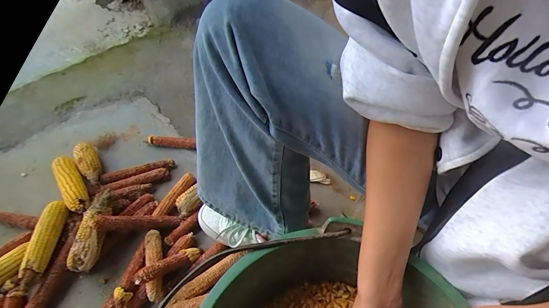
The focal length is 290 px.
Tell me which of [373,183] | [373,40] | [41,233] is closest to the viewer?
[373,40]

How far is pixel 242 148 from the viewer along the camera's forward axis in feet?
1.24

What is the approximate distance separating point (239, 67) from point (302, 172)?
0.19 meters

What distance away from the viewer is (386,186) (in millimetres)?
307

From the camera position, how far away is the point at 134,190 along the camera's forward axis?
697mm

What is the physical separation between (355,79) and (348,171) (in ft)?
0.42

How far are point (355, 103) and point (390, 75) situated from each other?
47 mm

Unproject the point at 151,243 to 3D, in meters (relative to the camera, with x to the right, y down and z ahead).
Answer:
(-0.242, 0.177, 0.572)

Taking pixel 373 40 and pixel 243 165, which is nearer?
pixel 373 40

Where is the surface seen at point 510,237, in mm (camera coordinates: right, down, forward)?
(195, 69, 241)

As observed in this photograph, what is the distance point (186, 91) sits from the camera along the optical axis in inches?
37.00

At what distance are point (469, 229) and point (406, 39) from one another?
196 mm

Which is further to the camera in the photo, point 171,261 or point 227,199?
point 171,261

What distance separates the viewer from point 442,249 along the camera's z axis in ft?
0.99

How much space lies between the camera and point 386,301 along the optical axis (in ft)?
1.01

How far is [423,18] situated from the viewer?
15.0cm

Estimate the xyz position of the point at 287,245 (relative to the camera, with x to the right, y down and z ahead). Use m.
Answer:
(0.016, 0.112, 0.355)

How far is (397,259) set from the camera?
311mm

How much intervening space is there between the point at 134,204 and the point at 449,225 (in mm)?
629

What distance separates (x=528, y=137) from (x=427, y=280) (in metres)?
0.24

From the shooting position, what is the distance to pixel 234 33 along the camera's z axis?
273 mm

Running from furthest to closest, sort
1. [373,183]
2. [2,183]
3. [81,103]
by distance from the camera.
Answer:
[81,103] → [2,183] → [373,183]

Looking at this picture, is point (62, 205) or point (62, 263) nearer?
point (62, 263)
